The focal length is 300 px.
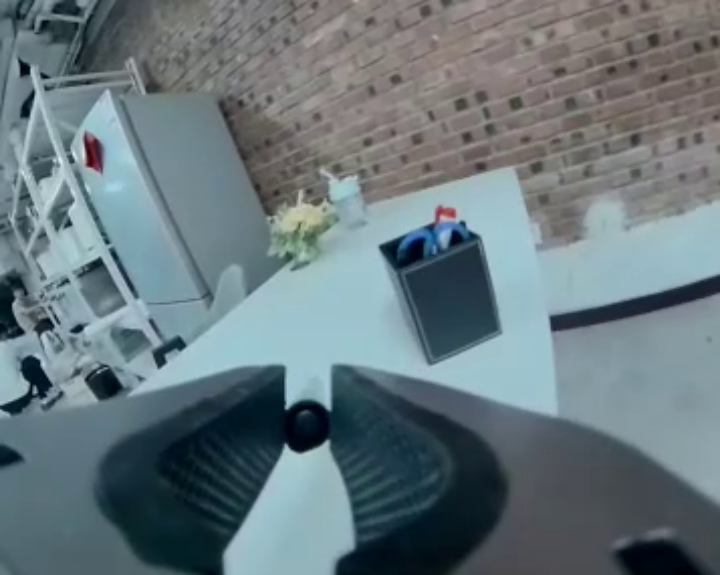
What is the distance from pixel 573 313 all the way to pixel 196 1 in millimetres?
2254

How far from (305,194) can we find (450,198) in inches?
29.38

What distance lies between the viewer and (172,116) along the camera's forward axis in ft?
3.06

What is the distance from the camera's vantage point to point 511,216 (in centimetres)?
58.2

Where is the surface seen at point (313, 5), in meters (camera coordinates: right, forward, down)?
(-0.145, 0.849, -1.084)

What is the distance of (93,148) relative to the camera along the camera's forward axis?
818 mm

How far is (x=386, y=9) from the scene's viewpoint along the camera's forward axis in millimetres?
803

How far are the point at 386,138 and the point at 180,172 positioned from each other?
2.706 feet

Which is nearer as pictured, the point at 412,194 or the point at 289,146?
the point at 412,194

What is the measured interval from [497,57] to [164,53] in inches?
66.99

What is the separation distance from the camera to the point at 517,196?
2.189ft

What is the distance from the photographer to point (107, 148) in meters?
0.81

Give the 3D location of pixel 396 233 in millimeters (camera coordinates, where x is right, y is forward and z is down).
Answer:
(93, 764, -134)

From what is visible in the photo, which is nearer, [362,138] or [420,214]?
[420,214]

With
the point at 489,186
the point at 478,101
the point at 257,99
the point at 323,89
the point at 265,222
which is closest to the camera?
the point at 489,186

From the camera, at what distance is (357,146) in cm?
113.9

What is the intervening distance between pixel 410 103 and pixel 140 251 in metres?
1.24

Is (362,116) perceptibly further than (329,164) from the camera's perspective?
No

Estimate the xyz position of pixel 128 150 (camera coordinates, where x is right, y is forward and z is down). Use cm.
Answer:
(-80.0, 78.8, -44.2)

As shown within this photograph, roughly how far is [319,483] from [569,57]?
1.24 meters

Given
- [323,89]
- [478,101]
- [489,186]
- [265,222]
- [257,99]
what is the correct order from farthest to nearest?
1. [265,222]
2. [257,99]
3. [323,89]
4. [478,101]
5. [489,186]

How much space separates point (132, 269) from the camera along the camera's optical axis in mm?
1158

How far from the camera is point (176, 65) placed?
1.17m
